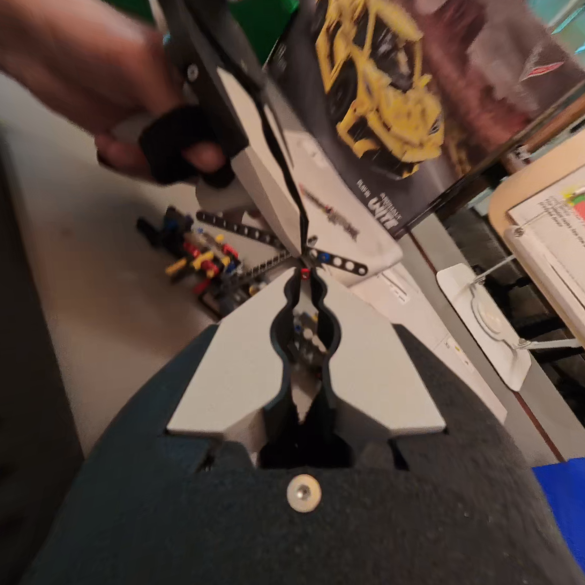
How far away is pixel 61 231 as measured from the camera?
0.210 m

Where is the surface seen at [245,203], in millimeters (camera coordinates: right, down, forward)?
(-27, -53, 173)

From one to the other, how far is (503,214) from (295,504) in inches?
18.69

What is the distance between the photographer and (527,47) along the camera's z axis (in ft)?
0.933

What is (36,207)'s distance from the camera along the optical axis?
0.210 meters

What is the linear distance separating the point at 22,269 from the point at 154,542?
19.6cm

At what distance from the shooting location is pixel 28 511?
12.3 cm

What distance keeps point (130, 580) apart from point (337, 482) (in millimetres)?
33

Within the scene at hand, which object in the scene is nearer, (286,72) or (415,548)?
(415,548)

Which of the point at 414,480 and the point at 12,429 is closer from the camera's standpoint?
the point at 414,480

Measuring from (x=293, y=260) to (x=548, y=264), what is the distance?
328 millimetres

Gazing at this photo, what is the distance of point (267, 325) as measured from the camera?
9.5 cm

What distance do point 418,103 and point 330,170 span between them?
150 mm

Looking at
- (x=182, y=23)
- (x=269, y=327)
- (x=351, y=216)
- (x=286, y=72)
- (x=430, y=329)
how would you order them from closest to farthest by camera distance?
(x=269, y=327) → (x=182, y=23) → (x=430, y=329) → (x=351, y=216) → (x=286, y=72)

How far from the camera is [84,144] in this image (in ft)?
0.835

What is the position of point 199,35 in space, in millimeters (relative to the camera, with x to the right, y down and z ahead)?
(-44, -123, 142)

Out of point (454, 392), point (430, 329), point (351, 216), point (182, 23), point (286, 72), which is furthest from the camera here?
point (286, 72)

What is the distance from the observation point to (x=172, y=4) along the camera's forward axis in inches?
5.29

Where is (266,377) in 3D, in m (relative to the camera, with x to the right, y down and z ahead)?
(-0.007, 0.023, 0.076)

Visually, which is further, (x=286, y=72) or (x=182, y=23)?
(x=286, y=72)

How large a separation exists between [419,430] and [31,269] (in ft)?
0.753

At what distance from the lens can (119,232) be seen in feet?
0.755

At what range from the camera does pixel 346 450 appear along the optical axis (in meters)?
0.200
